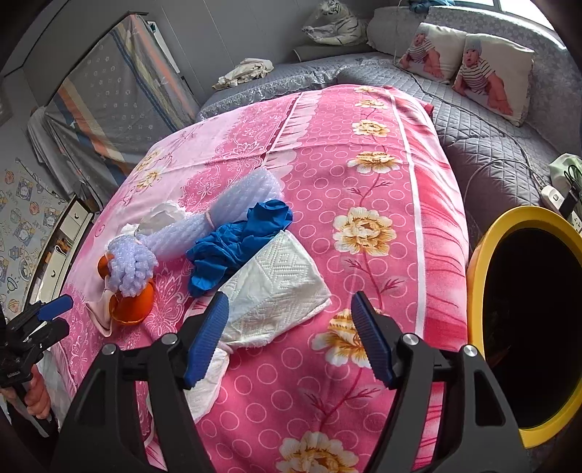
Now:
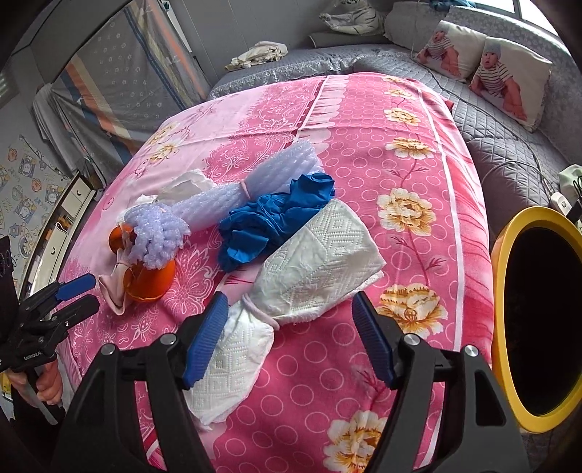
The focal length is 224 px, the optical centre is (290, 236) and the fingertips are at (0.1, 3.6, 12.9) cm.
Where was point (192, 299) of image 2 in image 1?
[167, 322]
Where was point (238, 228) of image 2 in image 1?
[201, 257]
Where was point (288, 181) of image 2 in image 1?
[246, 209]
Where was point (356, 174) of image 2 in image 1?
[316, 196]
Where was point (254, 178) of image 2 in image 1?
[217, 208]
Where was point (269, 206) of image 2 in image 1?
[226, 236]
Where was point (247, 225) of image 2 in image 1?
[210, 254]
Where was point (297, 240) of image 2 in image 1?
[245, 272]
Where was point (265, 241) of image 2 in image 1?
[223, 269]
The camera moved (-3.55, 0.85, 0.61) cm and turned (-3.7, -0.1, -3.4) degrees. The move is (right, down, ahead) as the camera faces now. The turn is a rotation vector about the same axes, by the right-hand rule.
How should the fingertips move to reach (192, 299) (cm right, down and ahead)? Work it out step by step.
Match in image 1: (167, 322)
Lens distortion: too large to triangulate
Estimated depth ≈ 17.5 cm
Right of the camera ≈ -8.4 cm
Down from the camera ≈ 5.4 cm
From the fingertips = (right, down, depth) - fingertips = (-8.4, 5.4, 17.5) - (0.1, 3.6, 12.9) = (-8.5, 1.8, 4.6) cm
Between the fingers? no
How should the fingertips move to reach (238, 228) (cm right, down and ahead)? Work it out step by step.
Match in image 1: (201, 257)
Lens distortion: too large to triangulate
Estimated depth ≈ 17.5 cm
Right of the camera ≈ -4.2 cm
Down from the camera ≈ -0.7 cm
From the fingertips = (right, down, depth) - fingertips = (-4.2, -0.7, 17.5) - (0.1, 3.6, 12.9) = (-4.3, -4.3, 4.6) cm
Between the fingers? no
